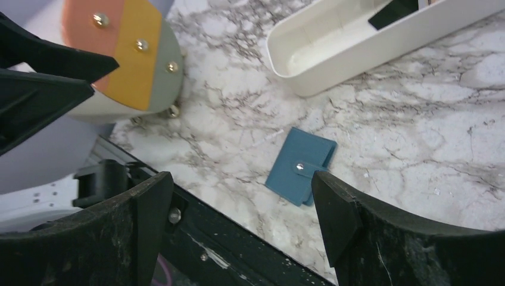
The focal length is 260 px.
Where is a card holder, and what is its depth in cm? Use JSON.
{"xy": [307, 150], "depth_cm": 38.7}
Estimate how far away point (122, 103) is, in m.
0.43
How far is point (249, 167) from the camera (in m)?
0.45
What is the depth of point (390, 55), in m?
0.36
